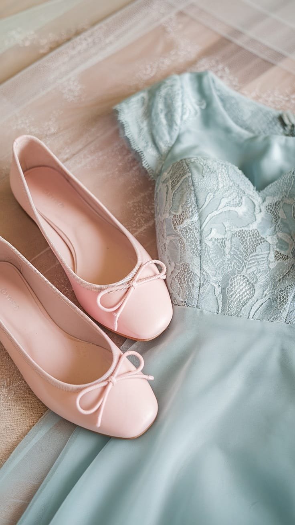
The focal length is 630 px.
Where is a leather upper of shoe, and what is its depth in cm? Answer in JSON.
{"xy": [100, 301], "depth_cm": 59.0}
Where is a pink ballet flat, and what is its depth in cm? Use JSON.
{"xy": [91, 245], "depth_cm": 65.3}
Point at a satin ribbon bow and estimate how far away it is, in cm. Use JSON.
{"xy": [111, 385], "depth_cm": 53.6}
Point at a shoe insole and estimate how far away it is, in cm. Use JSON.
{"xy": [79, 230], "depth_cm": 66.6}
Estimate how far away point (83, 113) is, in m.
0.75
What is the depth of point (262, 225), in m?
0.61
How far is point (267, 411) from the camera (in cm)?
53.0
